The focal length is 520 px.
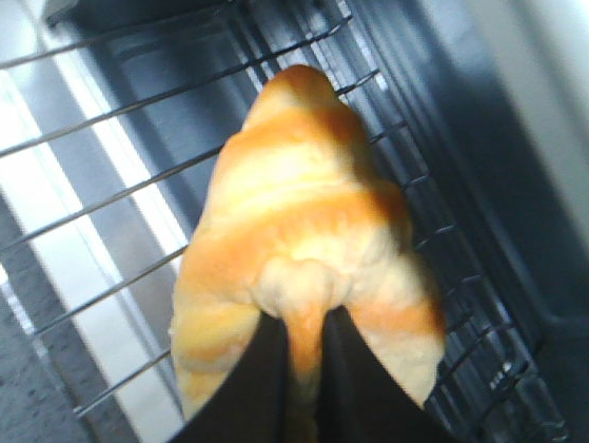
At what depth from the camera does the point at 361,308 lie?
12.0 cm

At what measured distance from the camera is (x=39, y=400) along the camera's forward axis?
197 millimetres

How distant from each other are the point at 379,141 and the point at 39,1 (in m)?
0.174

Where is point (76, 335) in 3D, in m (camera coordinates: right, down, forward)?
(-0.086, 0.045, 0.208)

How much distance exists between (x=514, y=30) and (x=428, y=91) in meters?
0.244

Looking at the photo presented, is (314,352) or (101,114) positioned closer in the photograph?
(314,352)

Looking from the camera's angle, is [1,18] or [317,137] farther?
[1,18]

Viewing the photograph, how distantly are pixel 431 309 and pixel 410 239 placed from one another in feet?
0.060

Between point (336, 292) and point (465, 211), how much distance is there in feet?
0.672

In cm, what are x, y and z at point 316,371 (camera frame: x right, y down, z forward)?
(0.4, 3.0, 10.6)

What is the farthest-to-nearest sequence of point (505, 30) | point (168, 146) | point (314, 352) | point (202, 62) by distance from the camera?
point (202, 62) → point (168, 146) → point (314, 352) → point (505, 30)

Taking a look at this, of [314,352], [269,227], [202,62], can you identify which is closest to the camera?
[314,352]

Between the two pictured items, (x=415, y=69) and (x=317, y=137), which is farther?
(x=415, y=69)

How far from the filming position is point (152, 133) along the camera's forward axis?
205 millimetres

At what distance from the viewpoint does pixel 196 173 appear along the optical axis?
0.213m

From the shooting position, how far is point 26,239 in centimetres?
17.2

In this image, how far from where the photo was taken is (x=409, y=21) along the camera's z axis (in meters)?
0.289

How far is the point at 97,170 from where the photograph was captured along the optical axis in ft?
0.612

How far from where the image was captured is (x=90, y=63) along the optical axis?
7.67 inches

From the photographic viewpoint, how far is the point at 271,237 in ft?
0.395

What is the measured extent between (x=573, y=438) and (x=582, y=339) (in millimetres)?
58

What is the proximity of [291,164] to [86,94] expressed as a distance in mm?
102

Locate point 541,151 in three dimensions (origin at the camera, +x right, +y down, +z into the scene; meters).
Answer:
(0.035, -0.010, 0.074)
